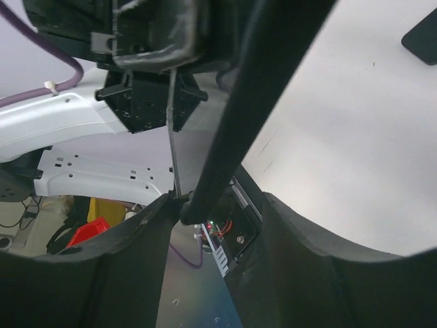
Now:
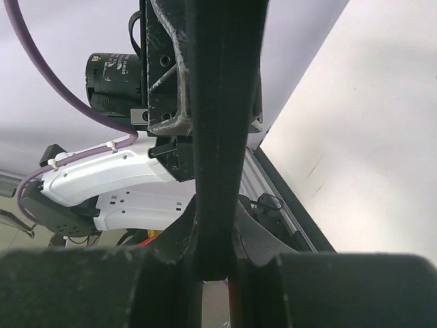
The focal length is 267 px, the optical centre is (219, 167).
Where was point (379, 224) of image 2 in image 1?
[324, 192]
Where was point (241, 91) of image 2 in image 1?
moved
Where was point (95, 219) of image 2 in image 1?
[35, 181]
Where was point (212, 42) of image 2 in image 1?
moved
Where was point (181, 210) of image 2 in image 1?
[135, 178]
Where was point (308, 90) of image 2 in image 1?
hidden
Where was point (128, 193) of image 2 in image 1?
[76, 156]
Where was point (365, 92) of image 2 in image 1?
[315, 75]
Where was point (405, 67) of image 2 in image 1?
[350, 54]
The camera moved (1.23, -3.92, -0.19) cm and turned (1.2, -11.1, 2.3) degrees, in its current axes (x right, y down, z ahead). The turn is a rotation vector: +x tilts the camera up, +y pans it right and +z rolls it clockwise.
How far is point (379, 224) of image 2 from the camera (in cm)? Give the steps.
Match in image 1: (324, 192)
Lens distortion: small
With the camera's turn undone = (324, 192) rotated by (-1.2, 11.1, -2.3) degrees = (391, 195)
Parallax in y = 195 - 224 = -29 px
Pixels from centre = 195 - 167 = 28 px
Depth = (focal length · move down - pixels from centre · move ahead) / parallax = (267 · (-3.92) - 28 · (-0.19)) / (-29) = (-1046.64 - (-5.32)) / (-29) = -1041.32 / (-29) = 35.9 cm
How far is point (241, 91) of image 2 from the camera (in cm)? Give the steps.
Match in image 1: it moved, so can't triangulate
Depth ≈ 5.3 cm
